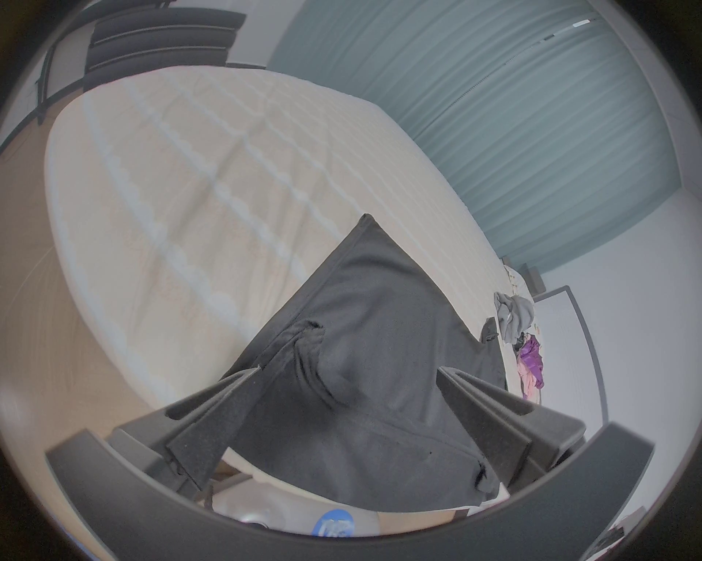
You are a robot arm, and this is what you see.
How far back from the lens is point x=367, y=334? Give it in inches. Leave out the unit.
7.7

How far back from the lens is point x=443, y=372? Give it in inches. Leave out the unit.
3.3

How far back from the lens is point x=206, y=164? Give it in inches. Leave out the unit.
6.0

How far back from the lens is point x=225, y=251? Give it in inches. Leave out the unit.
5.6

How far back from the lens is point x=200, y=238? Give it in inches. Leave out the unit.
5.2

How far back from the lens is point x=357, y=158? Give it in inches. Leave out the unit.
14.0

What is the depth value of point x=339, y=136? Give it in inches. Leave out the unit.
14.0

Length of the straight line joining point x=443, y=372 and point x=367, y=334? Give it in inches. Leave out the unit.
4.6

